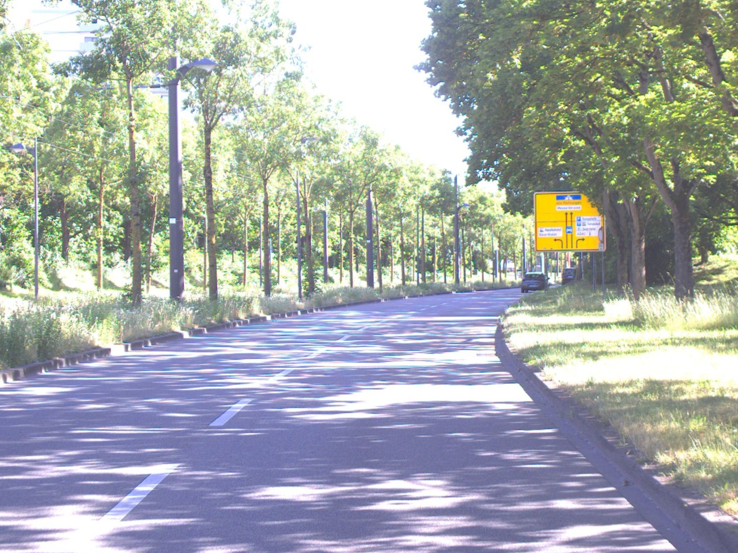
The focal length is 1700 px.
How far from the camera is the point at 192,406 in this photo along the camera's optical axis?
58.1ft

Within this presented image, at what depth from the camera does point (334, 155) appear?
211ft

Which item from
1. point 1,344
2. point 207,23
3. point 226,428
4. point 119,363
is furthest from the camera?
point 207,23

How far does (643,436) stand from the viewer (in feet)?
42.7

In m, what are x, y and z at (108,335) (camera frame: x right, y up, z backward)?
(-4.25, -0.94, -27.55)

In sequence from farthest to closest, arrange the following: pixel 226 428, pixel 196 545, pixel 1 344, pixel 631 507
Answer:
pixel 1 344 > pixel 226 428 > pixel 631 507 > pixel 196 545

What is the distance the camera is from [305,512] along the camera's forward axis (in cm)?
1027

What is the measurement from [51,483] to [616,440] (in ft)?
14.8

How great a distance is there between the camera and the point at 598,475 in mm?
11960

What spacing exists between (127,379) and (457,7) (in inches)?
666

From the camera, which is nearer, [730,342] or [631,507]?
[631,507]

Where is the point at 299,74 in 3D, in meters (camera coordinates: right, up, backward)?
(-1.91, 5.47, -46.21)

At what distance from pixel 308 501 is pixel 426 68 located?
85.6 ft

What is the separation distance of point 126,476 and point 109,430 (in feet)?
11.0

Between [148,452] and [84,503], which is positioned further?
[148,452]

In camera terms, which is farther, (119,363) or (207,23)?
(207,23)

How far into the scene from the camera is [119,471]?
481 inches

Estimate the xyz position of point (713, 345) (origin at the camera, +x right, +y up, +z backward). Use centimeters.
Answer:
(507, -102, -2498)

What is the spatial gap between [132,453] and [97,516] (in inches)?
132

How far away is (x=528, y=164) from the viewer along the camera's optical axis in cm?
5847

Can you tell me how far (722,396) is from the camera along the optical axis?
53.2ft

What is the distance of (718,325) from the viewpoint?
30.4m

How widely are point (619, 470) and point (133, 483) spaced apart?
3.51 m
